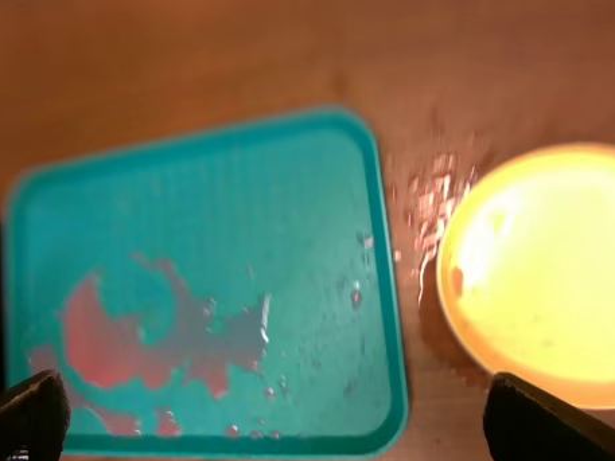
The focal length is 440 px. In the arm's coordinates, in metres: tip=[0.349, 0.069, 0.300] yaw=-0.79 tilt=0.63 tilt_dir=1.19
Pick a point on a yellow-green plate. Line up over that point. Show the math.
Yellow-green plate: at (582, 274)
Going straight down, the gripper lands at: (372, 328)
Error right in the image ≈ 0.161 m
Error up in the image ≈ 0.045 m
Image right, in the arm's axes = (cos(yaw), sin(yaw)) = (cos(-0.79), sin(-0.79)) = (0.704, -0.710)
Image up, in the arm's axes = (-sin(yaw), cos(yaw)) = (0.710, 0.704)
Move = error right × image right + error up × image up = 0.161 × (0.704, -0.710) + 0.045 × (0.710, 0.704) = (0.145, -0.083) m
New position = tip + move = (0.349, 0.069) + (0.145, -0.083) = (0.494, -0.014) m
Length of the move = √(0.145² + (-0.083)²) = 0.167 m
Lined up already (within 0.02 m)? 0.167 ≥ 0.02, so no
